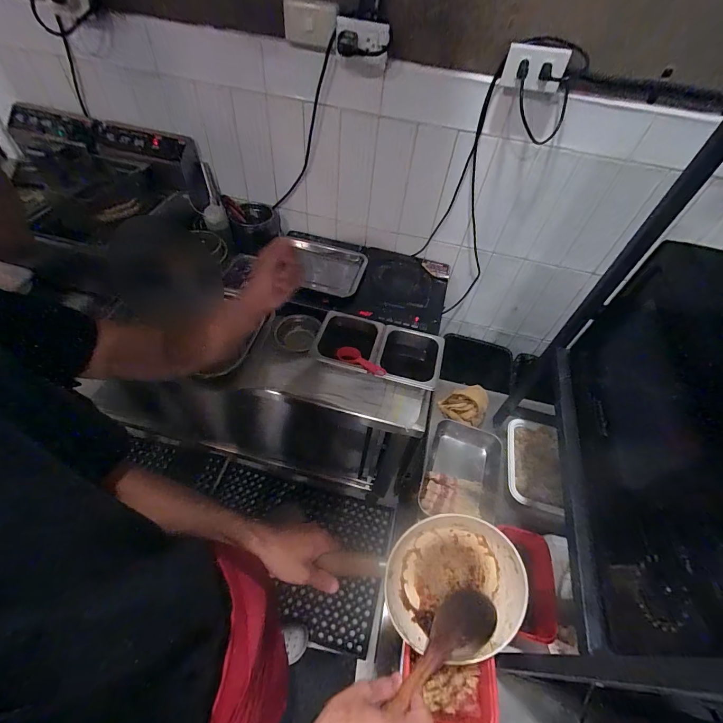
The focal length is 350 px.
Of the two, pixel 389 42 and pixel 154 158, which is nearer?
pixel 389 42

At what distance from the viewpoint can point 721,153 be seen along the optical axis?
0.377m

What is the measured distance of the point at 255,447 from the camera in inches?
56.34

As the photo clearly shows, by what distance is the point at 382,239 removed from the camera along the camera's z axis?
1.176 metres

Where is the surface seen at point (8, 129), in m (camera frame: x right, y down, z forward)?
(-1.188, -0.781, 1.163)

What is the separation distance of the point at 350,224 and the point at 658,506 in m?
1.062

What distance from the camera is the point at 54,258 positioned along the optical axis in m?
0.933

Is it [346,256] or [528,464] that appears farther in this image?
[346,256]

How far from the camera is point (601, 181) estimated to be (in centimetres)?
87.0

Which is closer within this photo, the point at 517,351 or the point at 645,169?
the point at 645,169

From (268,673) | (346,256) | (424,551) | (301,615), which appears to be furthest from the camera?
(301,615)

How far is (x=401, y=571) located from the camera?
54.5 centimetres

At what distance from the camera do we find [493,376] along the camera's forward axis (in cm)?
142.1

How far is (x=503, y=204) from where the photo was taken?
0.997 metres

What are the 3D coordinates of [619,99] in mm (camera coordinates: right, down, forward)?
(541, -549, 726)

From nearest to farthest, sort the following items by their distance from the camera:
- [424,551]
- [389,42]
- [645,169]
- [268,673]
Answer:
[424,551], [268,673], [389,42], [645,169]

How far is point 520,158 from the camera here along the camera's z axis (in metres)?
0.861

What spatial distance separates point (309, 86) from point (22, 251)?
0.869 meters

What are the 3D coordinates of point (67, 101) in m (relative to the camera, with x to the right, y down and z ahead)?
(-1.127, -0.999, 1.329)

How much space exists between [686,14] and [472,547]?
102.4cm

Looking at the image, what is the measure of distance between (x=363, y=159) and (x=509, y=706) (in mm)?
1203

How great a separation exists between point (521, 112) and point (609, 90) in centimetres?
16.7

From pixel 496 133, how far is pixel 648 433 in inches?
28.42
